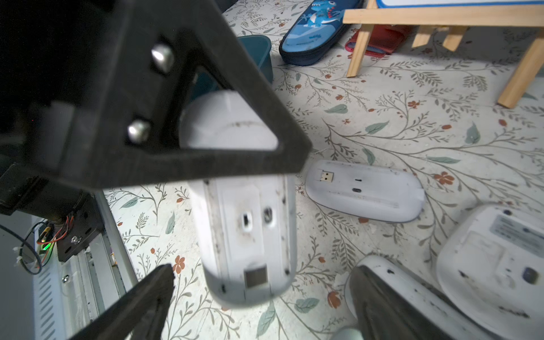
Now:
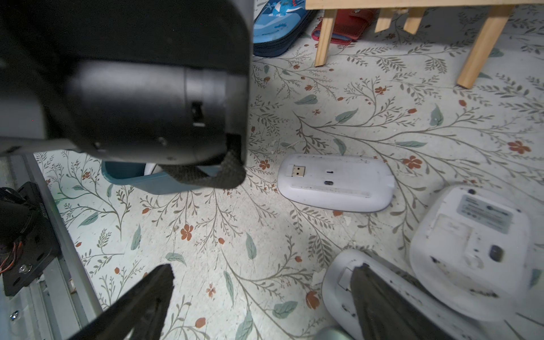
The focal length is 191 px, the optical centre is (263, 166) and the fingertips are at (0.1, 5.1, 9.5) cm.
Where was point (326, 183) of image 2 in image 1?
[354, 190]
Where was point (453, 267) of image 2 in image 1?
[482, 284]
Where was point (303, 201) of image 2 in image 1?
[330, 205]
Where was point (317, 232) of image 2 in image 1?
[342, 236]
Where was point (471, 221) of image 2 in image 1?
[505, 241]
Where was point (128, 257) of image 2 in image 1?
[163, 240]
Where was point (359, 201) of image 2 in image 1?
[386, 210]
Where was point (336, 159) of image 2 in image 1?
[365, 168]
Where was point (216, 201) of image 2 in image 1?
[244, 197]
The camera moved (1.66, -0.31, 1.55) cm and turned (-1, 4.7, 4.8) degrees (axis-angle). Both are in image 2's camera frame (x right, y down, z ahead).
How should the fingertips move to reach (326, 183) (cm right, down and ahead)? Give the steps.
Match in image 1: (354, 190)
Lens distortion: small
Corrected for the turn = (354, 190) rotated by (1, -4.7, -4.8) degrees = (337, 179)
Disparity in x = 337 − 326 = 11 px
Pixels from centre = 337 − 263 = 74 px
Depth = (focal length × move right − pixels from centre × move ahead) / disparity = (191 × 1.66 − 74 × 1.55) / 11 = (317.06 − 114.7) / 11 = 202.36 / 11 = 18.4 cm
Right of the camera = (x − centre x) × depth / focal length = (326 − 263) × 18.4 / 191 = 6.1 cm
Down from the camera = (y − centre y) × depth / focal length = (183 − 166) × 18.4 / 191 = 1.6 cm
From the fingertips = (right, down, depth) − fingertips = (6.1, 1.6, 18.4) − (0.1, 5.1, 9.5) = (6.0, -3.5, 8.9) cm
Between the fingers? no
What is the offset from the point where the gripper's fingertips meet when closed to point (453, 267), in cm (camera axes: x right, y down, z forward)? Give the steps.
Match in image 1: (482, 284)
Lens distortion: small
Corrected for the turn = (482, 284) rotated by (1, -4.7, -4.8) degrees = (455, 253)
Disparity in y = 253 − 267 = -14 px
Pixels from centre = 253 − 166 = 87 px
Depth = (focal length × move down − pixels from centre × move ahead) / disparity = (191 × (-0.31) − 87 × 1.55) / (-14) = (-59.21 − 134.85) / (-14) = -194.06 / (-14) = 13.9 cm
Right of the camera ≈ 13.9 cm
Down from the camera ≈ 6.9 cm
From the fingertips = (right, down, depth) − fingertips = (13.9, 6.9, 13.9) − (0.1, 5.1, 9.5) = (13.8, 1.8, 4.4) cm
Between the fingers? no
